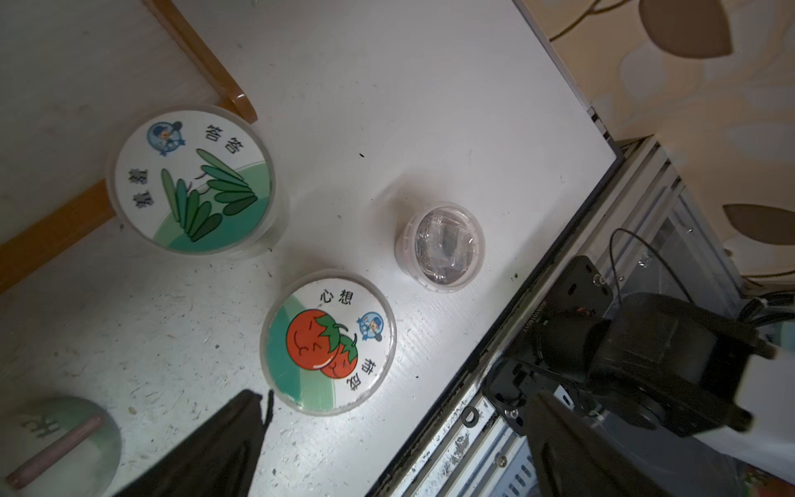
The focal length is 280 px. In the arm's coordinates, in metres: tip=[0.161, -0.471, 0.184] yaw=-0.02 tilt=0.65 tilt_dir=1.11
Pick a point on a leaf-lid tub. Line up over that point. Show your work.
Leaf-lid tub: pixel (191, 181)
Spot straight below the gripper: (356, 349)
Error right in the picture ≈ -0.093 m
Error up in the picture ≈ 0.091 m
Picture right, in the arm's axes = (cos(yaw), sin(yaw)) = (cos(-0.02), sin(-0.02)) = (1.000, -0.020)
Picture up, in the arm's axes = (-sin(yaw), cos(yaw)) = (0.020, 1.000)
Move = error right * picture right + error up * picture up = -0.093 * (1.000, -0.020) + 0.091 * (0.020, 1.000) = (-0.091, 0.093) m
Goal = tip + move = (0.161, -0.471) + (-0.091, 0.093) = (0.070, -0.378) m
Length of the move = sqrt((-0.091)^2 + 0.093^2) = 0.130 m
Already lined up (within 0.02 m)? 0.130 >= 0.02, so no
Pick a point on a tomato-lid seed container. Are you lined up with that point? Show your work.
Tomato-lid seed container: pixel (329, 342)
Spot straight below the gripper: (356, 349)
Error right in the picture ≈ -0.016 m
Error up in the picture ≈ 0.005 m
Picture right, in the arm's axes = (cos(yaw), sin(yaw)) = (cos(-0.02), sin(-0.02)) = (1.000, -0.020)
Picture up, in the arm's axes = (-sin(yaw), cos(yaw)) = (0.020, 1.000)
Move = error right * picture right + error up * picture up = -0.016 * (1.000, -0.020) + 0.005 * (0.020, 1.000) = (-0.016, 0.005) m
Goal = tip + move = (0.161, -0.471) + (-0.016, 0.005) = (0.145, -0.466) m
Length of the move = sqrt((-0.016)^2 + 0.005^2) = 0.017 m
Lined up (within 0.02 m)? 0.017 < 0.02, so yes
